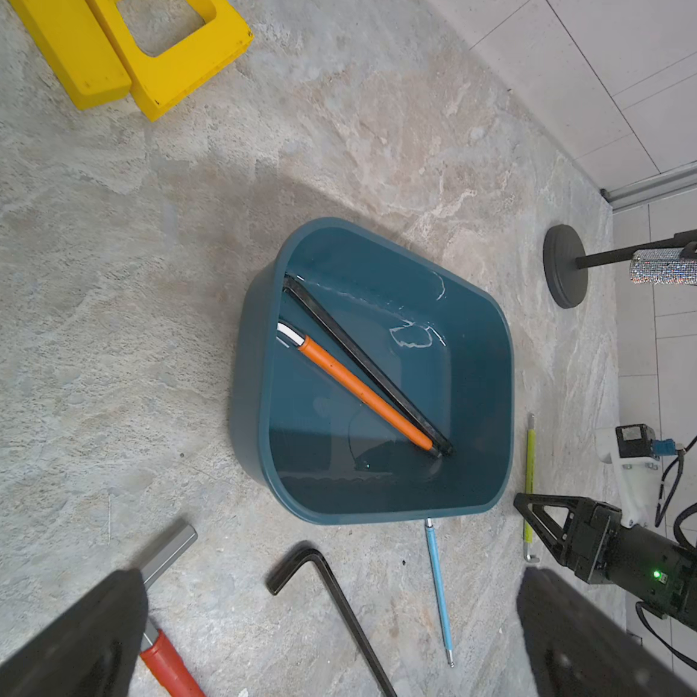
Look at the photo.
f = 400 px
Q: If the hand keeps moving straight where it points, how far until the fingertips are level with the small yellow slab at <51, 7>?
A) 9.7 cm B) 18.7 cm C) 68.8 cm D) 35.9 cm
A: B)
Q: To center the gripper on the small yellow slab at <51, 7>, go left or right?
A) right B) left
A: B)
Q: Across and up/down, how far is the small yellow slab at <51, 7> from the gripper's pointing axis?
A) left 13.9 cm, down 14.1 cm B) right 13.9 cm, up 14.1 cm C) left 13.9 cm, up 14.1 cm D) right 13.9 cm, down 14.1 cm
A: C)
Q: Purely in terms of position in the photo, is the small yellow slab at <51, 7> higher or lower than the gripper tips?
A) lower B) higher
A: B)
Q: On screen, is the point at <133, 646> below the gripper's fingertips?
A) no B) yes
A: B)
